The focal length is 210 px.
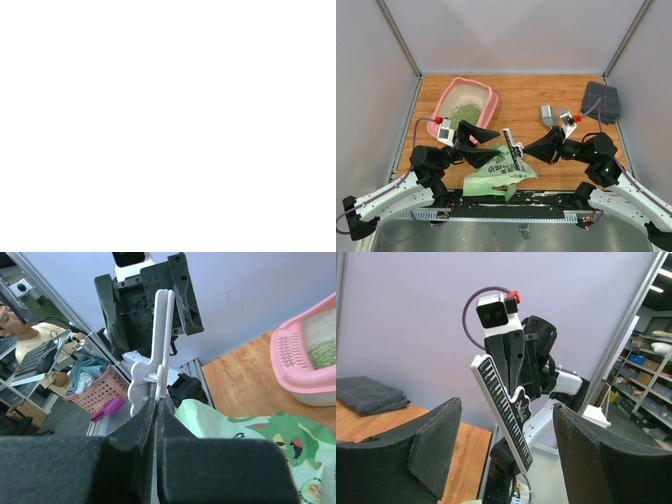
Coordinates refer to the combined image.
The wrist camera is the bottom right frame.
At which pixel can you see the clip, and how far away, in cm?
(504, 412), 18.3 cm

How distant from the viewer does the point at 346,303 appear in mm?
767

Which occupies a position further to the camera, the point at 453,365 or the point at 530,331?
the point at 453,365

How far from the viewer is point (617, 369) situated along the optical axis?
5753 mm

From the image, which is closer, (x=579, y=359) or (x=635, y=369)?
(x=579, y=359)

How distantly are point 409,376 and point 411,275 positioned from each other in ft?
1.248

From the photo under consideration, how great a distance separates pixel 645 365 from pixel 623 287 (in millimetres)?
5178

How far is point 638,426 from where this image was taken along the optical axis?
4.425 metres

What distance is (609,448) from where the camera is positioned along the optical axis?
0.227 feet

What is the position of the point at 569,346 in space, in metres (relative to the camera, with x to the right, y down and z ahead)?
(0.233, -0.125, 0.761)

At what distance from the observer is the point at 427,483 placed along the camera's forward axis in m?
0.091

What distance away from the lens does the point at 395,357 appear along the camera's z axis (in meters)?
0.819

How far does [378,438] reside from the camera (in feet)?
0.244

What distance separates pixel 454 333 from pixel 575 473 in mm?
749

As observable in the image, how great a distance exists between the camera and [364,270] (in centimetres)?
72.9

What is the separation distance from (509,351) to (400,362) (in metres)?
0.697

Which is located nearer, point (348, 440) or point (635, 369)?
point (348, 440)

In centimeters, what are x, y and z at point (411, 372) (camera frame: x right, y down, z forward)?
(-39.1, -3.0, 83.2)
